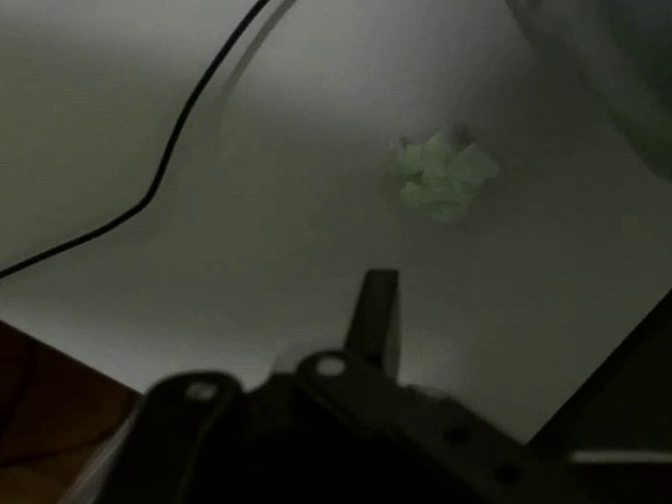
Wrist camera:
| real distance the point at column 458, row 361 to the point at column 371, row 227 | 11.6 cm |
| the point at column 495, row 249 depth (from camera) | 45.0 cm |
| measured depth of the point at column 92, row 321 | 42.6 cm |
